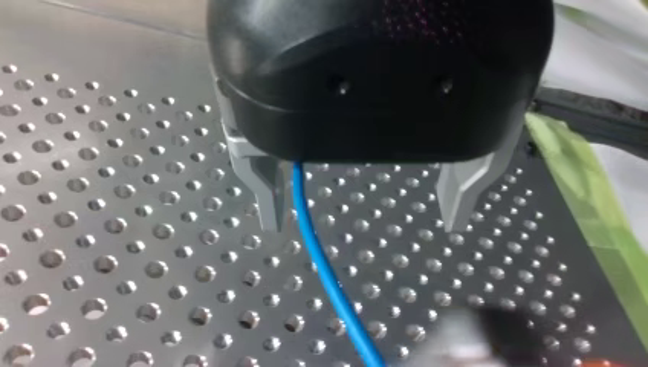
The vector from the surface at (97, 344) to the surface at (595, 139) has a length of 41 cm.
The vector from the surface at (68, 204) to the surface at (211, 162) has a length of 7 cm.
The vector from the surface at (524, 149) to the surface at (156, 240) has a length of 27 cm.
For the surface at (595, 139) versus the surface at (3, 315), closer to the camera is the surface at (3, 315).
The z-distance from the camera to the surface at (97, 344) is 17 cm.
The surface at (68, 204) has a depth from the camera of 21 cm.
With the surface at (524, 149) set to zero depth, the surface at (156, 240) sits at -15 cm.
